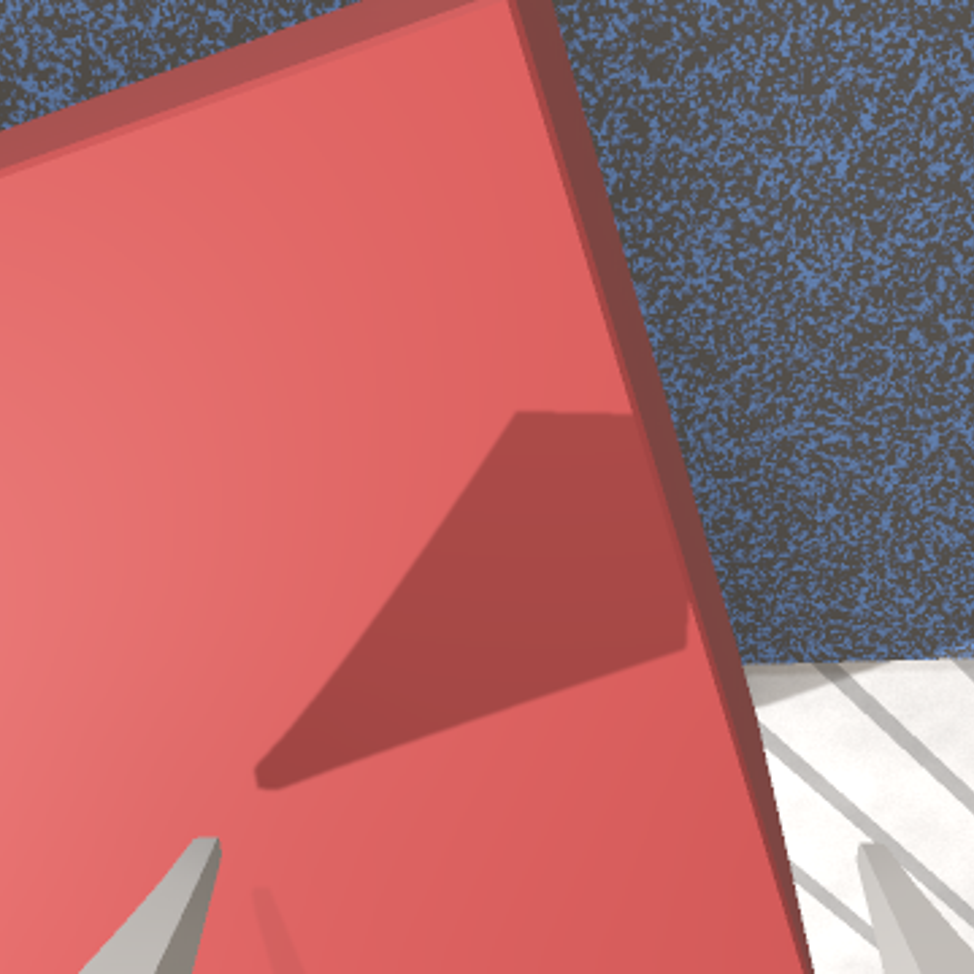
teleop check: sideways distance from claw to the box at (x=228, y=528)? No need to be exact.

Estimate: 4 cm to the left.

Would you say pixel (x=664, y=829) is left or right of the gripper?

Pretty sure it's right.

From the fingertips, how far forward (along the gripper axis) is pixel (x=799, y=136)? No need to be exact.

Roughly 9 cm ahead of the tips.

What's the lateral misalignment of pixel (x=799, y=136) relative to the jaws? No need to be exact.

My estimate is 5 cm to the right.

